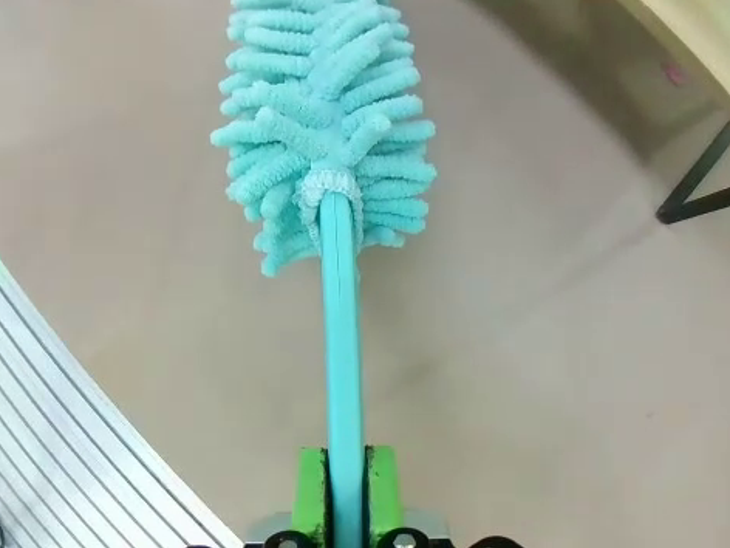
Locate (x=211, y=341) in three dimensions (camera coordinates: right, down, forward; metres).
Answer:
(-0.113, 0.049, 0.398)

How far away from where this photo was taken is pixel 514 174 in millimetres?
382

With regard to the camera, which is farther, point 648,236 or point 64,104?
point 64,104

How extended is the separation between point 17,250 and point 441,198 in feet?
1.15

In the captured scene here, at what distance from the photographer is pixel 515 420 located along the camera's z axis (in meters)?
0.38

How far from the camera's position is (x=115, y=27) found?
406 millimetres

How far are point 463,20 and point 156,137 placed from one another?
0.815 feet

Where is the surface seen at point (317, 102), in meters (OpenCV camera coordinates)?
(-0.014, -0.053, 0.166)

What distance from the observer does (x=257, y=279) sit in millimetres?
396

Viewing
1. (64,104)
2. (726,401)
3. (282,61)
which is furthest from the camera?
(64,104)

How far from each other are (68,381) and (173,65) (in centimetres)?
36.4

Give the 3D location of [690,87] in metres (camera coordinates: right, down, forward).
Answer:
(0.256, -0.148, 0.369)

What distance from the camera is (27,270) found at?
41.0 centimetres

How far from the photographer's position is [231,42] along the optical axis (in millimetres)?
398

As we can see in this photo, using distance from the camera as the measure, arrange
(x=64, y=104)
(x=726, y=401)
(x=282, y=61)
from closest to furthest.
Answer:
(x=282, y=61)
(x=726, y=401)
(x=64, y=104)

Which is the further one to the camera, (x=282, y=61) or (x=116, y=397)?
(x=116, y=397)

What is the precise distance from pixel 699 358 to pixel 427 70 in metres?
0.29

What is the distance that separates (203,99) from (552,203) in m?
0.27

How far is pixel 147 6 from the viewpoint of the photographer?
404mm

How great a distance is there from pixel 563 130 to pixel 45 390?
22.83 inches

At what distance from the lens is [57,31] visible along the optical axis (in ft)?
1.34

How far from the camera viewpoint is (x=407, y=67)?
0.570ft

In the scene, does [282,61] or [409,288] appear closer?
[282,61]
